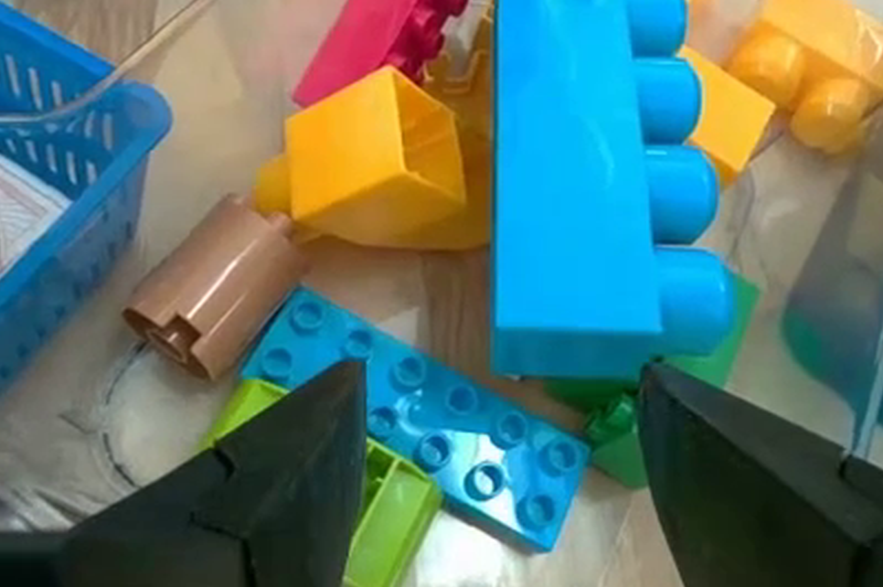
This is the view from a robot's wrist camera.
Cutting away the image from the bottom up, is the long blue brick near x=504, y=462 gone before the yellow brick near x=371, y=142?
Yes
If the arm must grab whichever item is horizontally nearer the right edge of the image, which does it take, the yellow brick near x=371, y=142 or the long blue brick near x=504, y=462?
The long blue brick
Which is nearer to bumping into the bottom border of the picture: the yellow brick near x=371, y=142 or the long blue brick near x=504, y=462?
The long blue brick
To carry something from the yellow brick near x=371, y=142 over to the long blue brick near x=504, y=462, which direction in the camera image does the arm travel, right or left?
Right
